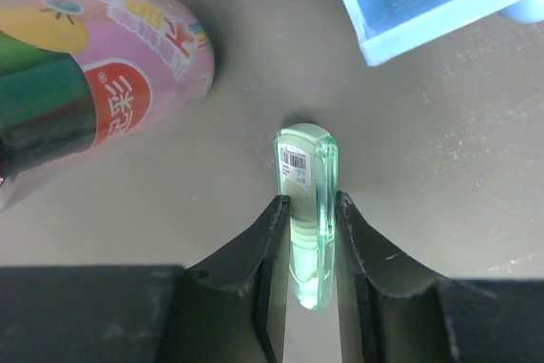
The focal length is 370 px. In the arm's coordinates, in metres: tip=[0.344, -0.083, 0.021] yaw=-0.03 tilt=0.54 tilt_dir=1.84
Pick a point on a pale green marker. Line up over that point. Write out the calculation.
Pale green marker: at (305, 147)
Going straight down, the gripper lands at: (311, 202)
Gap right in the picture ≈ 0.000 m
Gap up in the picture ≈ 0.026 m
Picture right, in the arm's axes = (cos(yaw), sin(yaw)) = (cos(-0.03), sin(-0.03)) = (1.000, -0.030)
Picture up, in the arm's axes = (-sin(yaw), cos(yaw)) = (0.030, 1.000)
Move = gap right × picture right + gap up × picture up = 0.000 × (1.000, -0.030) + 0.026 × (0.030, 1.000) = (0.001, 0.026) m
Goal = tip + move = (0.344, -0.083) + (0.001, 0.026) = (0.345, -0.057) m
Length of the move = √(0.001² + 0.026²) = 0.026 m
Lined up to begin with (within 0.02 m)? 0.026 ≥ 0.02, so no
